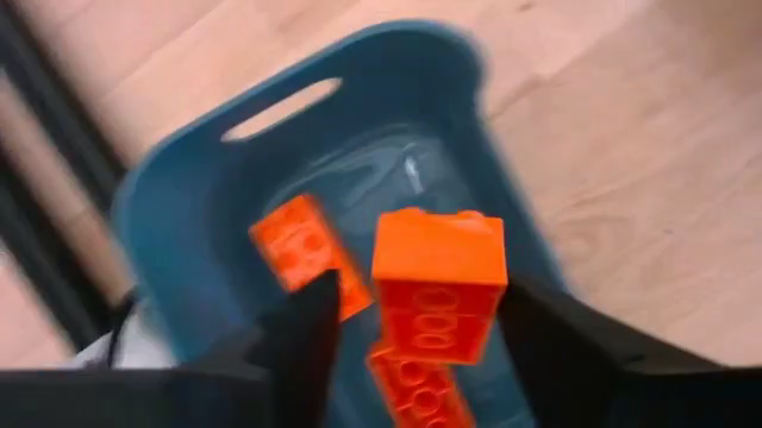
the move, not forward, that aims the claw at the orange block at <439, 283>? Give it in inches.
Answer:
0.1 to the right, then 0.3 up
